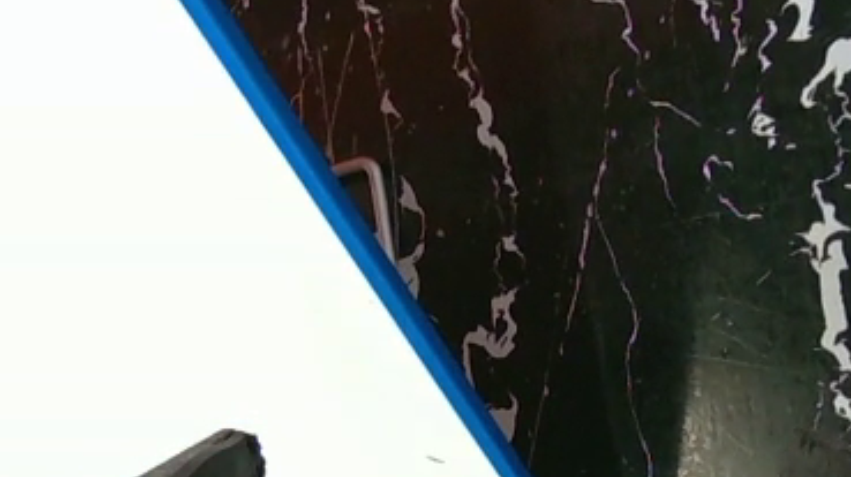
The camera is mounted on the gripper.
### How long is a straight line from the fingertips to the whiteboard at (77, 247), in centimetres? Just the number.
14.6

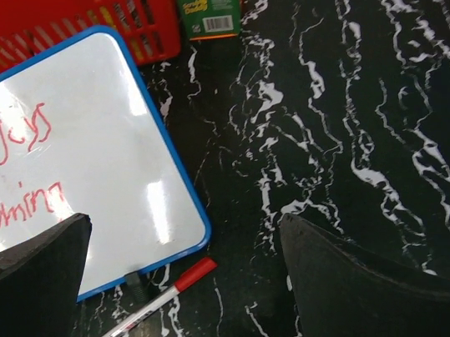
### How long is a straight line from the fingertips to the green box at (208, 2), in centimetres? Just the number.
32.9

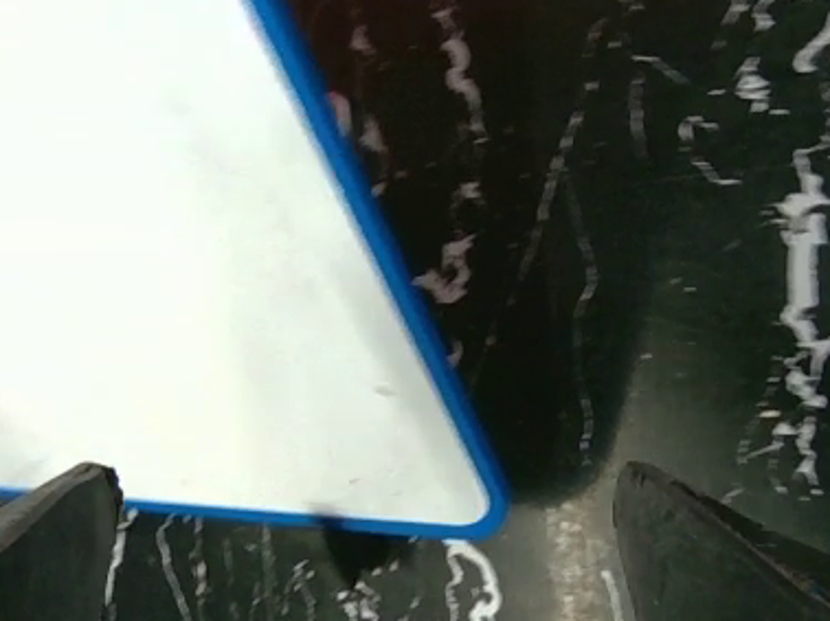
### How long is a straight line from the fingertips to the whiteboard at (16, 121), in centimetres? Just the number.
14.6

